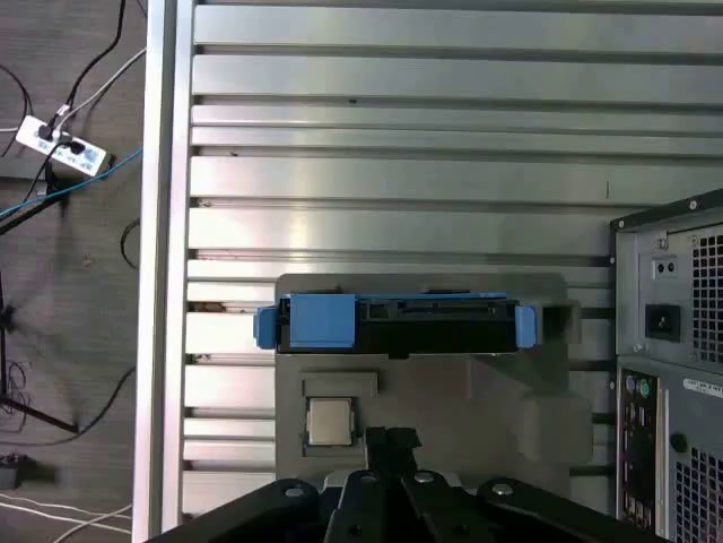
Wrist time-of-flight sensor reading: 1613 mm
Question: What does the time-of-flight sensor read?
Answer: The time-of-flight sensor reads 1613 mm.

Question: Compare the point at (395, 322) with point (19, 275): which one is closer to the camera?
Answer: the point at (395, 322)

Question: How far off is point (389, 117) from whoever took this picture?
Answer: roughly 0.347 m

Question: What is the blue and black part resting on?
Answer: The grey holder

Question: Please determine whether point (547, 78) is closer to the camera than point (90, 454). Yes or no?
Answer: yes

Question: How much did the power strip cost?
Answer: Can't tell from the photo

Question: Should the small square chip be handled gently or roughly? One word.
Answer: Gently

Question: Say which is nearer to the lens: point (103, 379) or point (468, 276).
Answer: point (468, 276)

